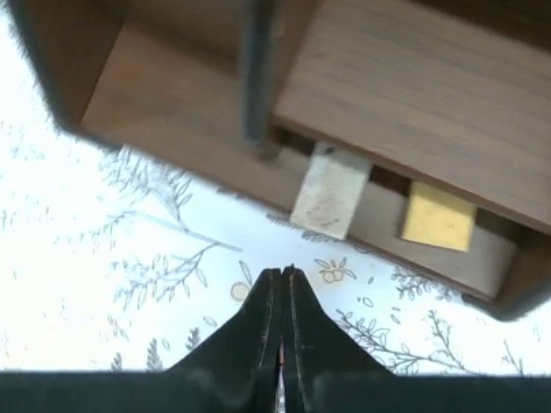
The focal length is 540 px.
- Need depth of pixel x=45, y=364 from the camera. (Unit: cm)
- Depth: 24.7 cm.
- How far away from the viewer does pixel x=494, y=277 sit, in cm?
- Close to 19.0 cm.
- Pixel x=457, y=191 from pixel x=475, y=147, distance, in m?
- Somewhere around 0.013 m.
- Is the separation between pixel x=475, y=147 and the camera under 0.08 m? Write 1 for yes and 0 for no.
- 0
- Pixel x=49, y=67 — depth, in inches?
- Roughly 7.0 in from the viewpoint.
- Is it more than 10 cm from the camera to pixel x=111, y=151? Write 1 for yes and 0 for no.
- 1
